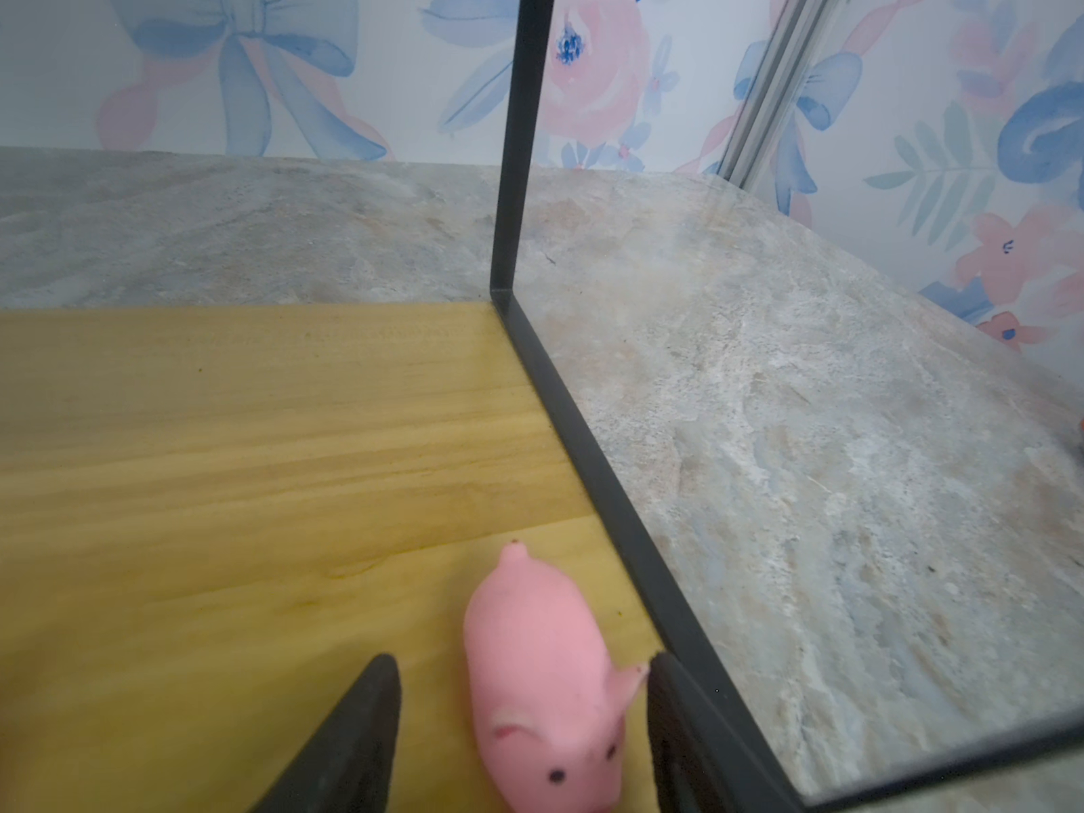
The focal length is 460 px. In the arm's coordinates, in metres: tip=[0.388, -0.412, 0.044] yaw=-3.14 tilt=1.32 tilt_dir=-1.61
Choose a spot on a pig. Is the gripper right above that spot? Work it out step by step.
Pig: pixel (545, 703)
Spot straight below the gripper: (519, 679)
Offset right in the image: about 0.003 m
Offset up in the image: about -0.007 m
Image right, in the arm's axes = (cos(yaw), sin(yaw)) = (cos(-3.14), sin(-3.14)) = (-1.000, -0.002)
Image up, in the arm's axes = (-sin(yaw), cos(yaw)) = (0.002, -1.000)
Move = offset right * image right + offset up * image up = 0.003 * (-1.000, -0.002) + (-0.007) * (0.002, -1.000) = (-0.003, 0.007) m
Goal = tip + move = (0.388, -0.412) + (-0.003, 0.007) = (0.385, -0.405) m
Length of the move = sqrt((-0.003)^2 + 0.007^2) = 0.008 m
Lined up (within 0.02 m)? 0.008 < 0.02, so yes
